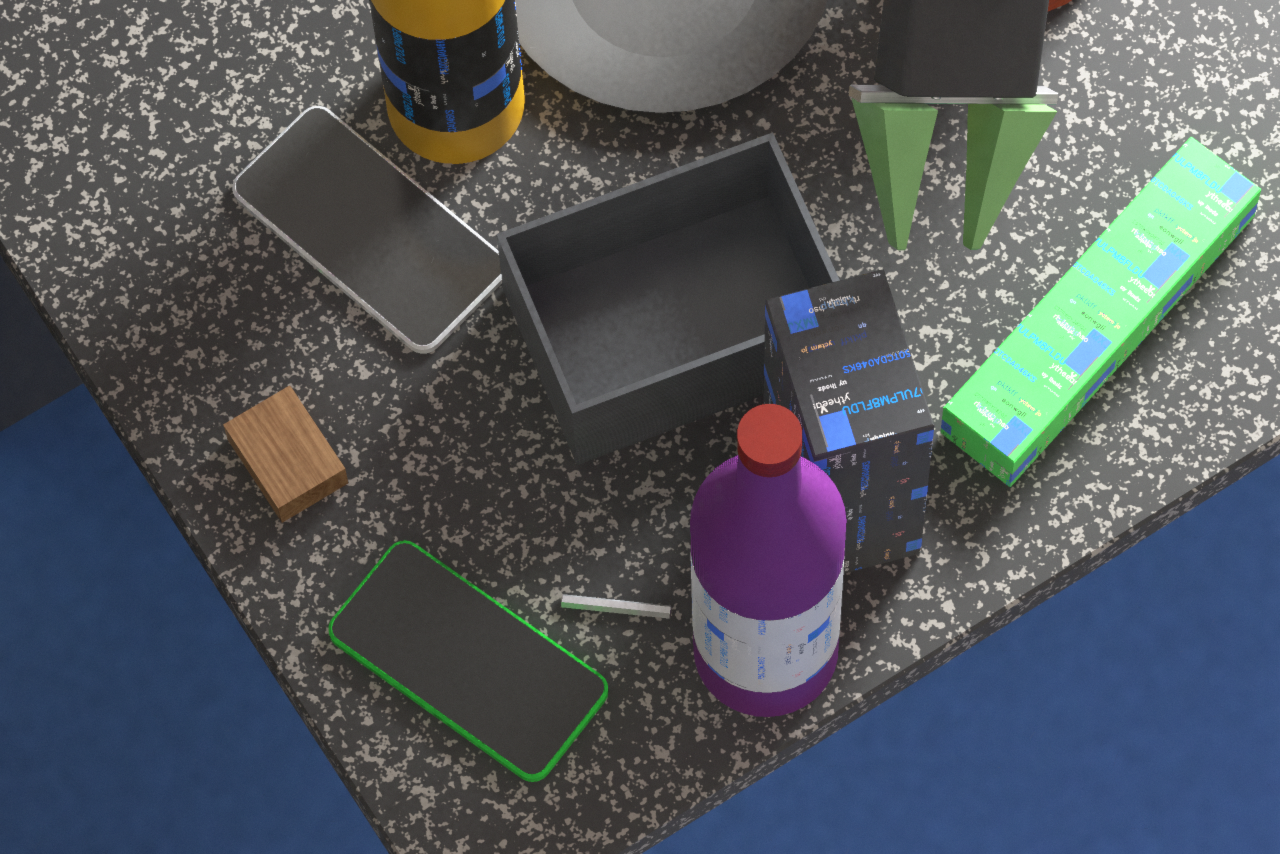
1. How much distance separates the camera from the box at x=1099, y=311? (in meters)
2.40
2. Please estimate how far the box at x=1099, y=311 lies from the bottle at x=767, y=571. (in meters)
0.32
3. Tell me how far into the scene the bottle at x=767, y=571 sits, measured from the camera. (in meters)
2.17
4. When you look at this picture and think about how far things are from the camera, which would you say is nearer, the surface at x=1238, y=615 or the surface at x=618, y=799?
surface at x=618, y=799
